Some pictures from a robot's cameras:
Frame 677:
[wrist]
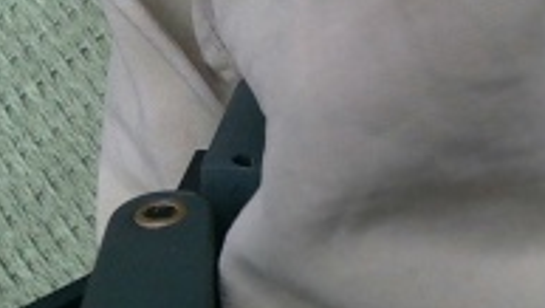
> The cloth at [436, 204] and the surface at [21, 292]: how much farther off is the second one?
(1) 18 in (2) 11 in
2
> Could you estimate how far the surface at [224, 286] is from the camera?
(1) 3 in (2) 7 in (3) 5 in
1
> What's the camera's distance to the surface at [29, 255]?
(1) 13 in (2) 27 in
1
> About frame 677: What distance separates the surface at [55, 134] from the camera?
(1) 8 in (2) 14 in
2
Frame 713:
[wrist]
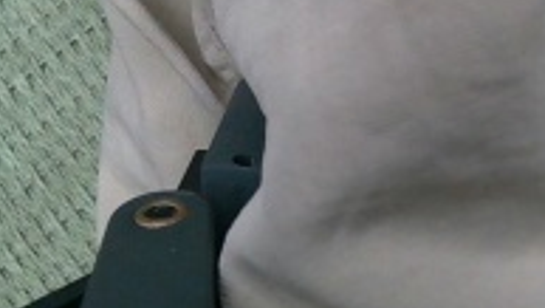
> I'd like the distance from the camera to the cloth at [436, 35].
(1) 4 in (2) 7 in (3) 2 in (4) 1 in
3
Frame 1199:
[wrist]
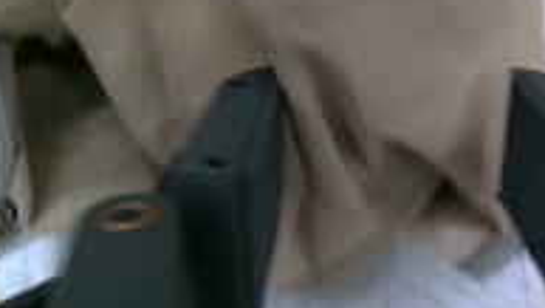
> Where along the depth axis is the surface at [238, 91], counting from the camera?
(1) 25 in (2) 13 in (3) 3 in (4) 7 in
3
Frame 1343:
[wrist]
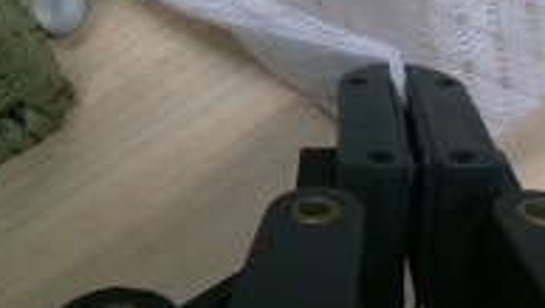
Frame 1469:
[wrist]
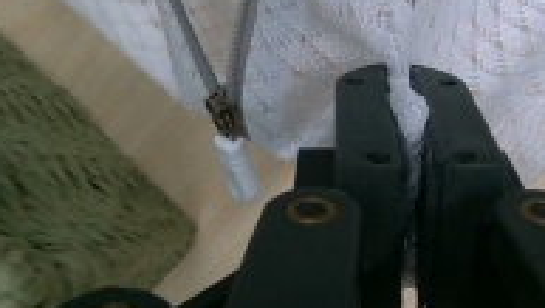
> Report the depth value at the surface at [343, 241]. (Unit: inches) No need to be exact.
3 in
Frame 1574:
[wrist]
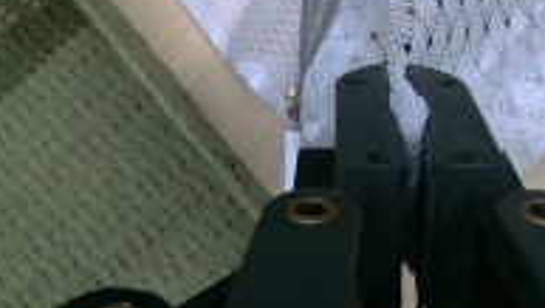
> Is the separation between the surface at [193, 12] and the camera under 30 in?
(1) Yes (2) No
1
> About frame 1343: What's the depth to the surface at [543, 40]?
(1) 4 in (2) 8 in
1
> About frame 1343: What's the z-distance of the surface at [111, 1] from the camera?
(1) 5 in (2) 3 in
1
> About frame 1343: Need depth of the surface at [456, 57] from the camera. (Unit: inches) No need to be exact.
4 in
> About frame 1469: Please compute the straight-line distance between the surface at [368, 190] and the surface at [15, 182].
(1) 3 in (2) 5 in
1
